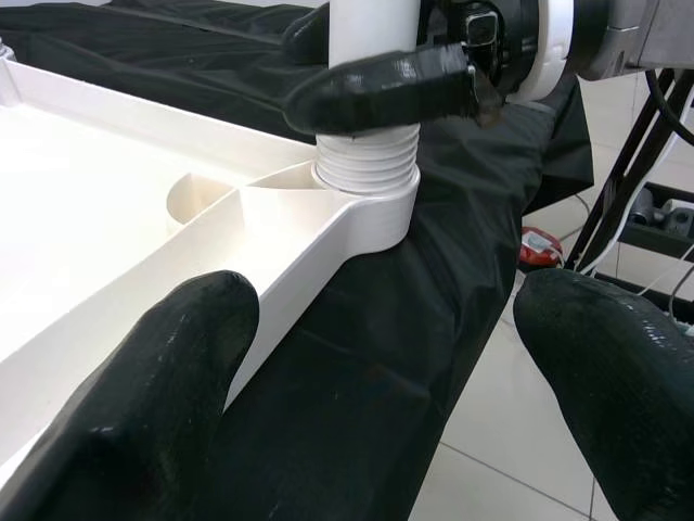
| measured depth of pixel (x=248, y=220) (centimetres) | 24.0 |
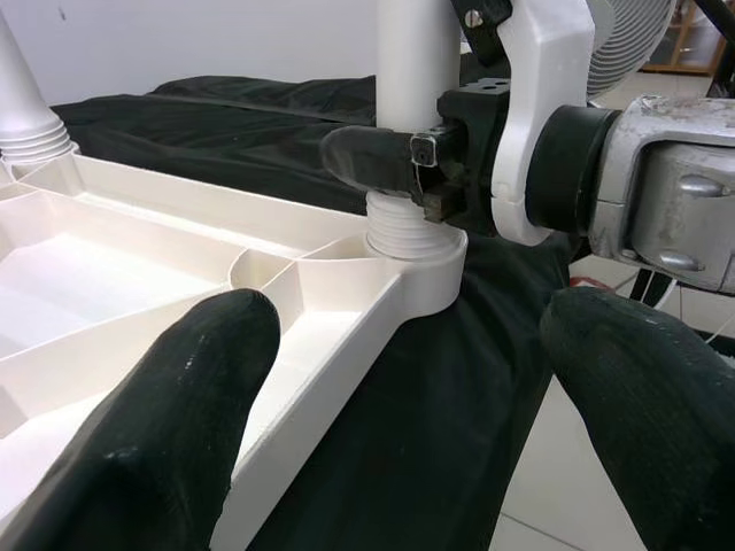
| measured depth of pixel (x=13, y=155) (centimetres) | 45.4 |
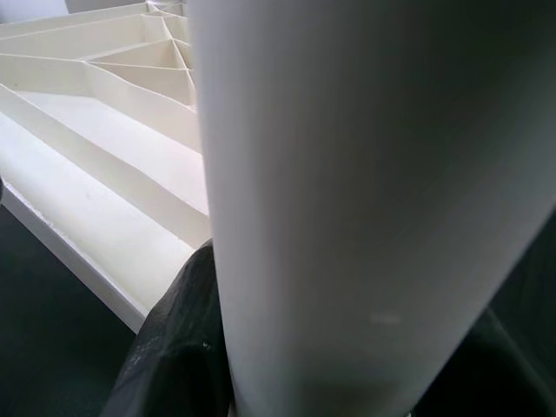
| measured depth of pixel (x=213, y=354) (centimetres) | 5.6 |
